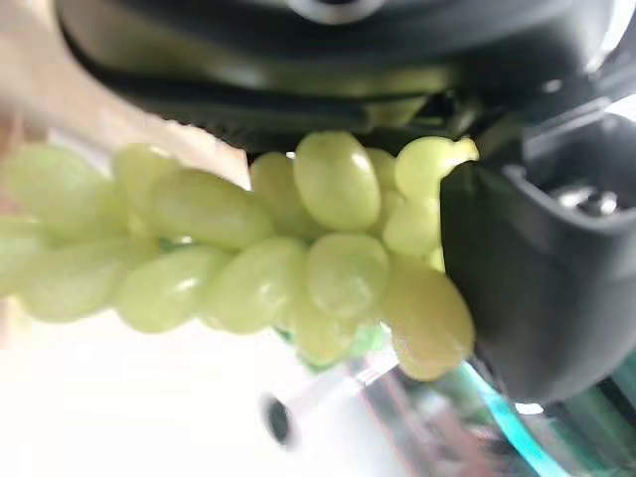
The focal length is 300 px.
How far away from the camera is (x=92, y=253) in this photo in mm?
72

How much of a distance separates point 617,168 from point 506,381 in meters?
0.048

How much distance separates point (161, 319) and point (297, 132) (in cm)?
5.4

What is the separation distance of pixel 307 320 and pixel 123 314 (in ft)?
0.144

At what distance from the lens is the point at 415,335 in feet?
0.227

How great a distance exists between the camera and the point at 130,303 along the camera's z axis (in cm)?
7.1

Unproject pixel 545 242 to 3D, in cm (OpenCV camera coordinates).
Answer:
(3.4, -0.1, 4.9)

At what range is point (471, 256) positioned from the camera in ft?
0.207

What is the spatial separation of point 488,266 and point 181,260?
2.74 inches

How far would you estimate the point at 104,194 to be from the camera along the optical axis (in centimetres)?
7.6

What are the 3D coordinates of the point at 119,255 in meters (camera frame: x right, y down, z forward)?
(-0.052, 0.002, 0.074)

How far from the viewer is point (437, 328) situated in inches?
2.68

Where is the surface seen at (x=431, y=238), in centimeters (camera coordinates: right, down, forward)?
(2.7, -0.3, 8.1)

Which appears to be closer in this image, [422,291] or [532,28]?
[532,28]

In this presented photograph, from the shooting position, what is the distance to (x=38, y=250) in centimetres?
7.0

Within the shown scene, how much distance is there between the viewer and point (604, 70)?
67 millimetres

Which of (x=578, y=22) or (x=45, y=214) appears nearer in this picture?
(x=578, y=22)

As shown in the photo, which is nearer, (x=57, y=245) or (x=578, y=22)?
(x=578, y=22)

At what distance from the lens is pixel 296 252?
0.075m

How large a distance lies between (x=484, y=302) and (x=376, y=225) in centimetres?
3.3

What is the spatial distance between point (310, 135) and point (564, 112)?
0.048 m
